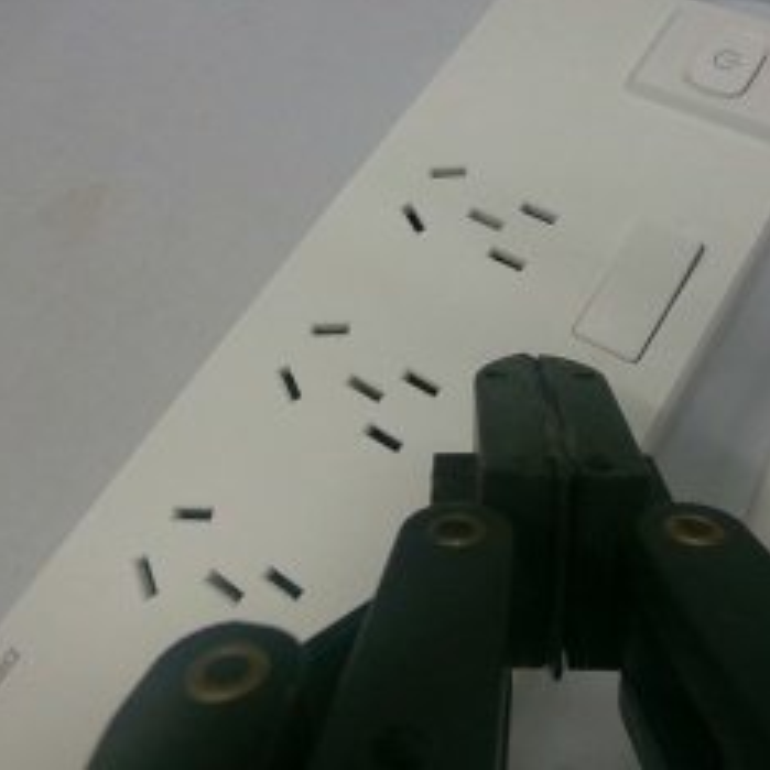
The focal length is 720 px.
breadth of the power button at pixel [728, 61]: 1.3 cm
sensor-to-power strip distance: 15.0 cm
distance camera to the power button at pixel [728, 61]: 15.6 cm
